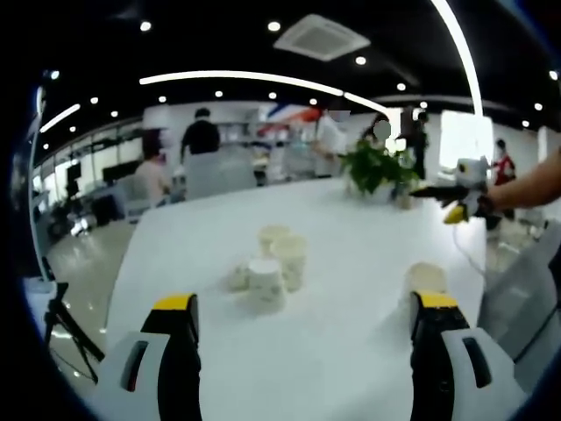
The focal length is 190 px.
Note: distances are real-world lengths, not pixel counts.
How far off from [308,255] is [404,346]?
0.304m

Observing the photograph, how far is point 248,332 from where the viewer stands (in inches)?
9.41

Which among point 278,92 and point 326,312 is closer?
point 326,312

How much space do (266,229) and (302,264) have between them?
130mm

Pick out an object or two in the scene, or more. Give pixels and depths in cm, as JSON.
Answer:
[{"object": "upright cup", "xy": [289, 259], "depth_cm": 30.3}, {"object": "white table", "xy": [351, 237], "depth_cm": 53.7}]

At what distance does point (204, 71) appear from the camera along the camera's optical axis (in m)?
2.172

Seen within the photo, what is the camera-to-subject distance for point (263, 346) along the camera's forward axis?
0.218 metres

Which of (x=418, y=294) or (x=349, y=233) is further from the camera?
(x=349, y=233)

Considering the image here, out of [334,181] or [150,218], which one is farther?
[334,181]

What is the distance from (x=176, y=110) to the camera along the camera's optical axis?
3.400 m

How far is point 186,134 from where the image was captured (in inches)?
73.77

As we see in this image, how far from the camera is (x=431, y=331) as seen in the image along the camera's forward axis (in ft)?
0.178

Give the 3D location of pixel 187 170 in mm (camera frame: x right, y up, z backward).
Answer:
(-651, 265, -929)

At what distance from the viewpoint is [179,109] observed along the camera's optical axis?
343.7 centimetres

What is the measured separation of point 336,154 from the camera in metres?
1.520

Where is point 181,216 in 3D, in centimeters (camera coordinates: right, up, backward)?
(-50.6, -0.1, -69.7)

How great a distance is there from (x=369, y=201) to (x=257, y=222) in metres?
0.551

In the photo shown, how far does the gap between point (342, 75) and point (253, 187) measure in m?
4.056
